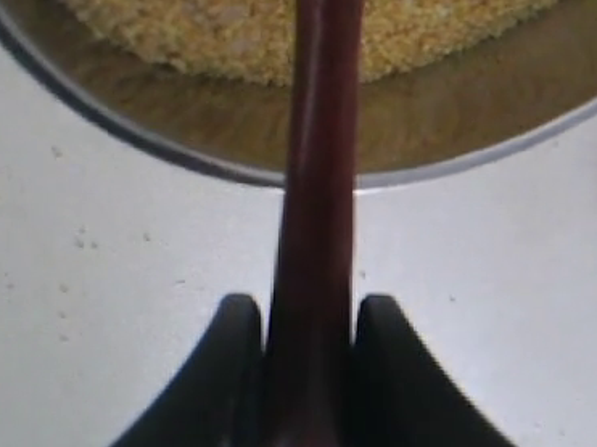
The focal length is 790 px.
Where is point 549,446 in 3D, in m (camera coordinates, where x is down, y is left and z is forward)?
(0.107, -0.122, 0.399)

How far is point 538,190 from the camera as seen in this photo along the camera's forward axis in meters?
0.26

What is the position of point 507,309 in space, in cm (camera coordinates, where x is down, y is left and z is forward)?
(3.2, -7.9, 30.3)

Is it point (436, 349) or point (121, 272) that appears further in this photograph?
point (436, 349)

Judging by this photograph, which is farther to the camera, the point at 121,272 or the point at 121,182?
the point at 121,272

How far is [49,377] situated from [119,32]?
154 mm

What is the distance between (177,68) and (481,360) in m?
0.23

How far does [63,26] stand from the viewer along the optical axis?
110mm

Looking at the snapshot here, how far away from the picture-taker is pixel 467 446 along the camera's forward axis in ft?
0.27

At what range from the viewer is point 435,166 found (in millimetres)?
137

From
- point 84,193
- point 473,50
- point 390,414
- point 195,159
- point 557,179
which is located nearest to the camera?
point 390,414

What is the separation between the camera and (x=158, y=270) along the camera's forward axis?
0.751ft

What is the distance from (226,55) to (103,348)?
139mm

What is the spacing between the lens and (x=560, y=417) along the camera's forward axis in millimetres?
381

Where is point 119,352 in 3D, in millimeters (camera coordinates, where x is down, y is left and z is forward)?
(39, 54, 248)

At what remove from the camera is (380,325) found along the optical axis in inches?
4.19

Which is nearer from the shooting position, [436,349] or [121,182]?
[121,182]

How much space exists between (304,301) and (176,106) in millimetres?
38

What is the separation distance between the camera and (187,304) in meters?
0.24

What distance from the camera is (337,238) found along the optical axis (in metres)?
0.10

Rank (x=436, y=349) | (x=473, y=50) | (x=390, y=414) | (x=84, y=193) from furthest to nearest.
1. (x=436, y=349)
2. (x=84, y=193)
3. (x=473, y=50)
4. (x=390, y=414)

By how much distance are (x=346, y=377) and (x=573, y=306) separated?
23.2cm
